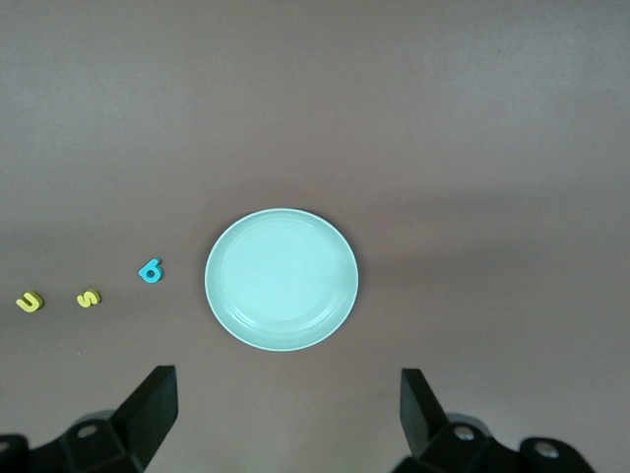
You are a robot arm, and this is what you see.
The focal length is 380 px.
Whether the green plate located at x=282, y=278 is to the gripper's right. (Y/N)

N

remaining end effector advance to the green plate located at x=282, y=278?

0.348 meters

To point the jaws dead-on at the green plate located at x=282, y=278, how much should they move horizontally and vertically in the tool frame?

0.033 meters to the left / 0.035 meters down

